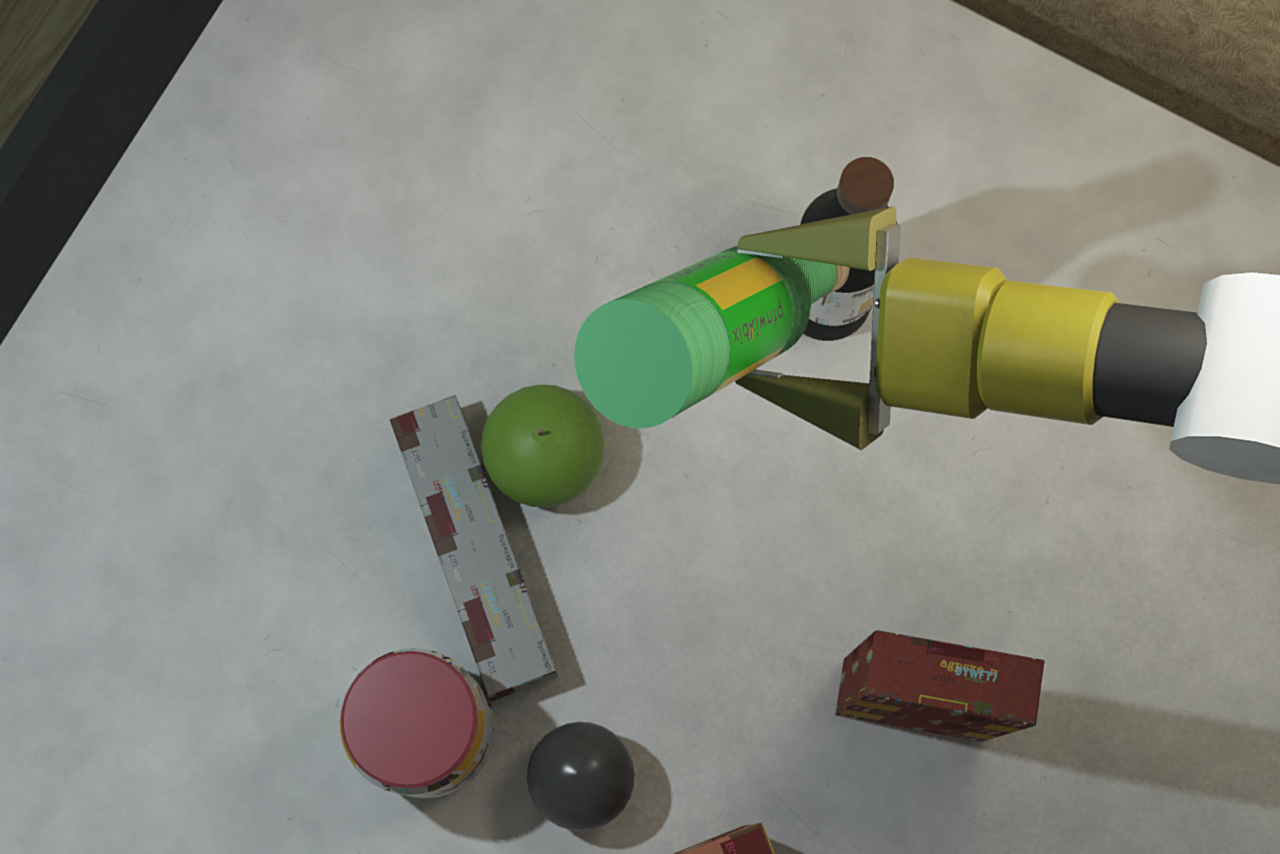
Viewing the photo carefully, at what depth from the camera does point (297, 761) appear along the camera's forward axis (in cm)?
123.0

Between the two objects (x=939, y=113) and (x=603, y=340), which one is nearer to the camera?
(x=603, y=340)

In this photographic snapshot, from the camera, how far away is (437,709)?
1.13 metres

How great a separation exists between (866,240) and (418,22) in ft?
1.75

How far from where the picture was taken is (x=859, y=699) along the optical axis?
1.10 meters

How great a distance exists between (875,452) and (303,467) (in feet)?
1.23

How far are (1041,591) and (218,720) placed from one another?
0.54m

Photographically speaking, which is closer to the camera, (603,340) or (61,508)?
(603,340)

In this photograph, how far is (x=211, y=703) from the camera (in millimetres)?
1237

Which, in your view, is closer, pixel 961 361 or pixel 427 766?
pixel 961 361

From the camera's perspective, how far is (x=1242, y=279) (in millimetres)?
845

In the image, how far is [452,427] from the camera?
48.68 inches

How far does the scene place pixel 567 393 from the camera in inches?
48.15

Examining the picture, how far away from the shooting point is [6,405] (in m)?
1.28

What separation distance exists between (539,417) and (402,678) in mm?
186

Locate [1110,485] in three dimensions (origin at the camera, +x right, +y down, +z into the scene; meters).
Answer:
(0.308, 0.038, 1.268)

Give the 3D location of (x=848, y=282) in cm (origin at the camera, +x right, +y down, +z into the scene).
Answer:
(12.4, -8.6, 115.4)

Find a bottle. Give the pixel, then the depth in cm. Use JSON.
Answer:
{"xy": [695, 332], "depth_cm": 86.7}
